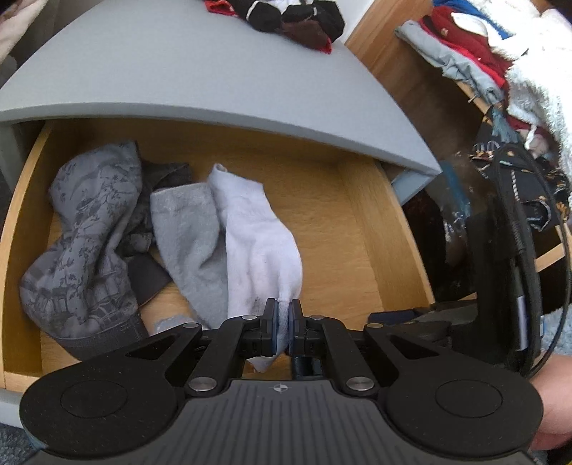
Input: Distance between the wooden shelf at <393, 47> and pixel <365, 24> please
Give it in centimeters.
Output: 8.1 centimeters
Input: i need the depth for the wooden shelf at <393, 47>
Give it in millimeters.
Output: 391 millimeters
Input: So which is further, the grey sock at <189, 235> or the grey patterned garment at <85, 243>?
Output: the grey sock
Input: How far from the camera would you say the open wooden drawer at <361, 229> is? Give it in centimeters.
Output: 34.6 centimeters
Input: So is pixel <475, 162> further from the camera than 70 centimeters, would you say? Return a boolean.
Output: false
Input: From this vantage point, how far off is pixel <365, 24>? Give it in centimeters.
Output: 34.8 centimeters
